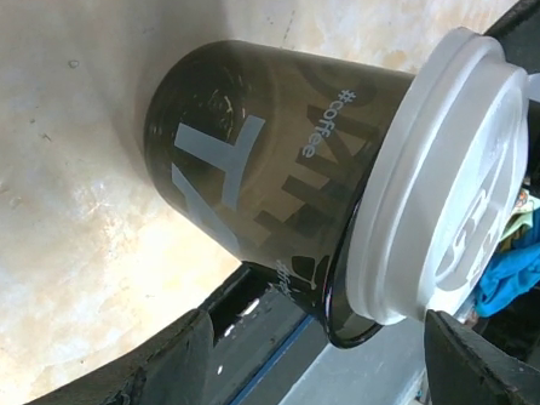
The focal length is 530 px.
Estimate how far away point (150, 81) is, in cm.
17.4
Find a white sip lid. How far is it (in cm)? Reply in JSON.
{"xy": [448, 171], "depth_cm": 11.7}
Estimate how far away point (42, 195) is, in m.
0.16
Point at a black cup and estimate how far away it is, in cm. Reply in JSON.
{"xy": [270, 117], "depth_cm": 14.5}
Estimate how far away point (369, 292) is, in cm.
12.9
